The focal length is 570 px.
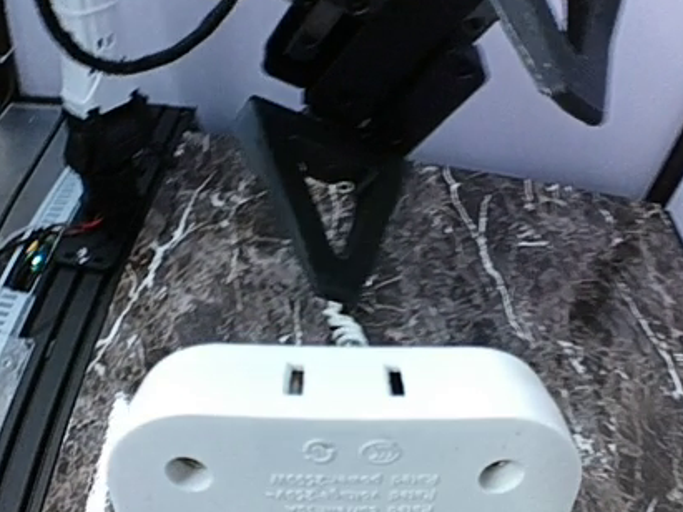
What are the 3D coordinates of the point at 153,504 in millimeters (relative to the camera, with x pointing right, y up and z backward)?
(-26, -35, -72)

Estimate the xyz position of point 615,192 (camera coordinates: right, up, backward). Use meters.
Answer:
(0.438, 0.102, -0.837)

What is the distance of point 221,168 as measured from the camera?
0.686 meters

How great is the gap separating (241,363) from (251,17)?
68.5cm

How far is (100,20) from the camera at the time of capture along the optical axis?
43.4 cm

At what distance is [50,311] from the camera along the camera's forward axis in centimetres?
50.4

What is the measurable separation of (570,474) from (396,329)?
0.483m

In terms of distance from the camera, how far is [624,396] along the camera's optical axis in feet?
1.725

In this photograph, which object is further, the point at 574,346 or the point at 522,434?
the point at 574,346

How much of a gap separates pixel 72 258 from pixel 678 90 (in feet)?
2.674

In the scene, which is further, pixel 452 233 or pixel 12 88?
pixel 12 88

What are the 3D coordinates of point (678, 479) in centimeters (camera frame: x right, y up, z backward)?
(33.0, -21.9, -46.2)

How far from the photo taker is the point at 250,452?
0.069m

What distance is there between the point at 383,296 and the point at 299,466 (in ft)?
1.682

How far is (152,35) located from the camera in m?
0.699

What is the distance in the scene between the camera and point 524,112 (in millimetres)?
752

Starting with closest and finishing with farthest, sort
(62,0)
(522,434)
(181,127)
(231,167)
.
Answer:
1. (522,434)
2. (62,0)
3. (231,167)
4. (181,127)

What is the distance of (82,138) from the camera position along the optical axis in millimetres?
494

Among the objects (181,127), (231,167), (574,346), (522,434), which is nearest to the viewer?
(522,434)

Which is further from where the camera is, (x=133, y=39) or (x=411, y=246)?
(x=133, y=39)

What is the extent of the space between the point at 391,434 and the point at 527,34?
0.081m

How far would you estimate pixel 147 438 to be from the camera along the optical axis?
68 mm

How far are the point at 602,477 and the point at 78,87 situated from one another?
0.599 m
